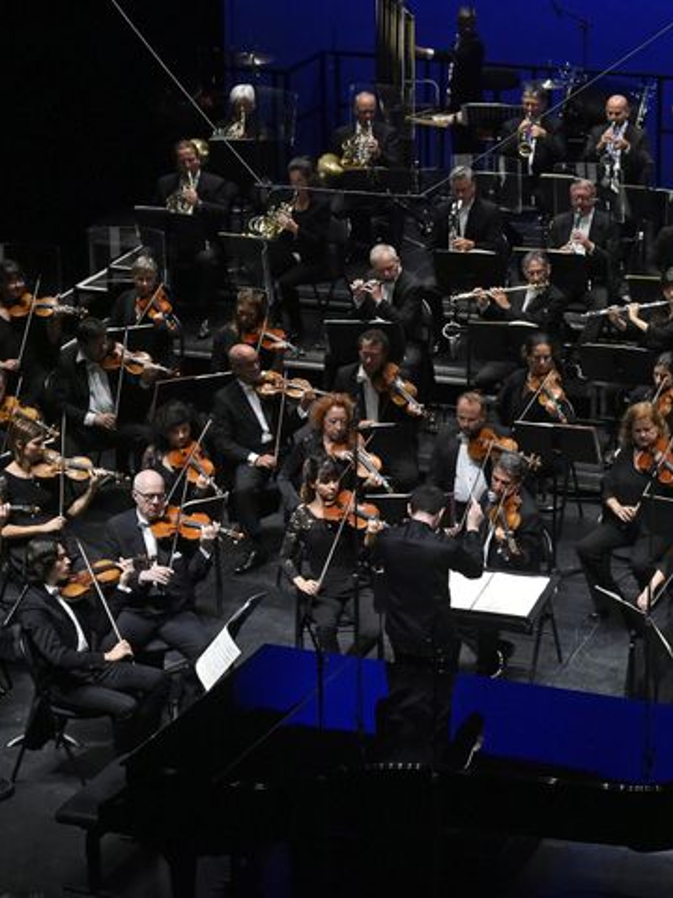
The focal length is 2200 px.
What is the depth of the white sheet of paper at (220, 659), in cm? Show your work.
Edges: (234, 638), (198, 680)
True size ≈ 23.2 cm
Size in the image = sqrt((234 - 198)^2 + (680 - 638)^2) = 55 px
Depth = focal length * true size / size in the image = 2200 * 23.2 / 55 = 928.0 cm
